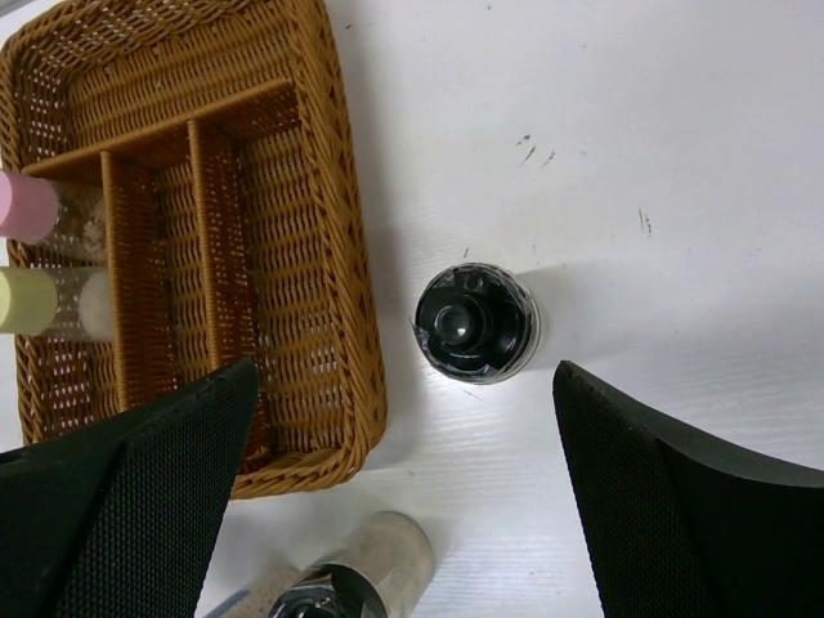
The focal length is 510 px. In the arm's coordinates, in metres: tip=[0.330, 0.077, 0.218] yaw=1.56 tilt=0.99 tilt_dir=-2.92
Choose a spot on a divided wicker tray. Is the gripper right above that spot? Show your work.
Divided wicker tray: at (215, 102)
Spot straight below the gripper: (473, 361)
Error right in the picture ≈ -0.197 m
Error up in the picture ≈ 0.176 m
Picture right, in the arm's axes = (cos(yaw), sin(yaw)) = (cos(1.56), sin(1.56)) = (0.011, 1.000)
Picture up, in the arm's axes = (-sin(yaw), cos(yaw)) = (-1.000, 0.011)
Move = error right × picture right + error up × picture up = -0.197 × (0.011, 1.000) + 0.176 × (-1.000, 0.011) = (-0.178, -0.195) m
Target = tip + move = (0.330, 0.077) + (-0.178, -0.195) = (0.152, -0.118) m
Distance to move = √((-0.178)² + (-0.195)²) = 0.264 m
Lined up (within 0.02 m)? 0.264 ≥ 0.02, so no
